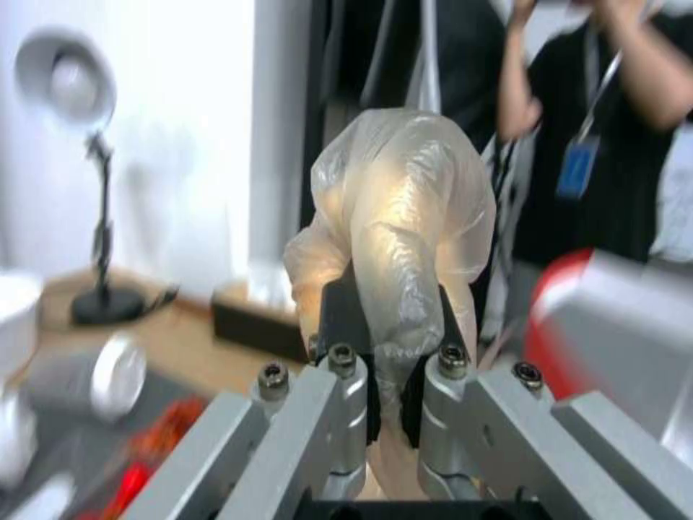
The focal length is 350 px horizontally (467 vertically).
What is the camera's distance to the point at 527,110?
106.1 cm

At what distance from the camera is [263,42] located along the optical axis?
74.6cm

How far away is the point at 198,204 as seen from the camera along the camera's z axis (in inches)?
31.09

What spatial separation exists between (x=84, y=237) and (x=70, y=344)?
44.7 cm

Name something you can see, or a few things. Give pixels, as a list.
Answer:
- wad (401, 217)

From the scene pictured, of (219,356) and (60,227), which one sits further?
(60,227)

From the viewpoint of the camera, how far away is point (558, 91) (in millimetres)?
1038

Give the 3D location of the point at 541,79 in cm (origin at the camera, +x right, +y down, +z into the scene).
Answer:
(60.7, -43.2, 108.8)

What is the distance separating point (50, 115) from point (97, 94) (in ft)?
0.244

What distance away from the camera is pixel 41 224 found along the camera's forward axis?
1.071 m

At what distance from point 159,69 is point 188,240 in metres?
0.309

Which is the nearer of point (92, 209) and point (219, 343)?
point (219, 343)

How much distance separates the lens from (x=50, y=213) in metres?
1.047

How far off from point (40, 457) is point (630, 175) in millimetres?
1341

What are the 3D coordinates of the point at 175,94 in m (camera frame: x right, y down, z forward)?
(-0.405, -0.296, 0.814)

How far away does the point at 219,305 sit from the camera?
730 millimetres

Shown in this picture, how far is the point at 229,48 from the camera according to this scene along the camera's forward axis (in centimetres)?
74.3

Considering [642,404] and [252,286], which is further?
[252,286]
